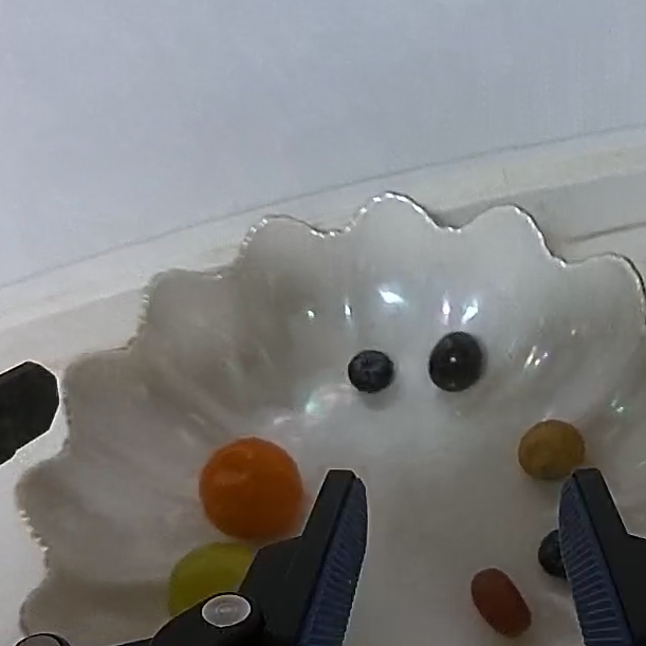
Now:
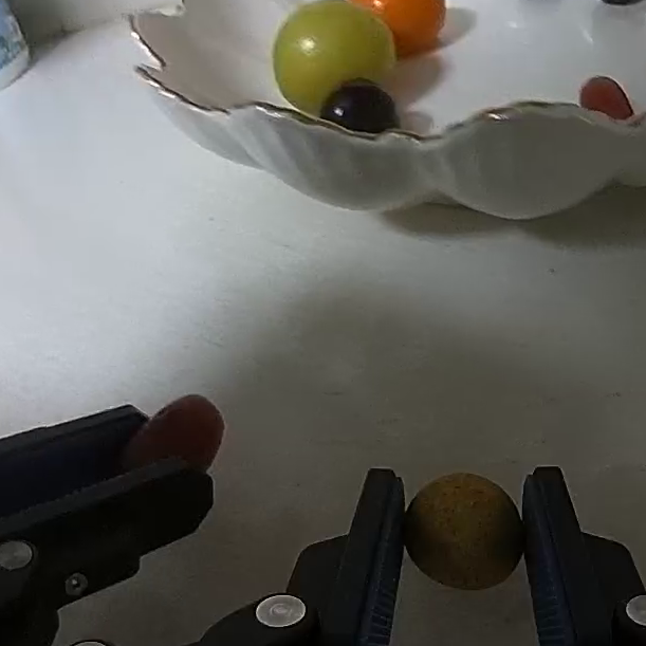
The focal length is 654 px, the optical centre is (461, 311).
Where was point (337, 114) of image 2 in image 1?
out of view
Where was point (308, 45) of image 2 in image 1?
hidden
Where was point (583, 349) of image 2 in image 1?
out of view
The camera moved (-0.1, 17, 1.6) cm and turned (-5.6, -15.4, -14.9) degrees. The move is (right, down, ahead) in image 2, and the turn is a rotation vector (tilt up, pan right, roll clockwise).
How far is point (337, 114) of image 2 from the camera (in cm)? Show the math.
In image 1: out of view, so can't triangulate
Depth ≈ 21.4 cm
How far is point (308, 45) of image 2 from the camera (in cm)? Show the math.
In image 1: hidden, so can't triangulate
Depth ≈ 22.0 cm
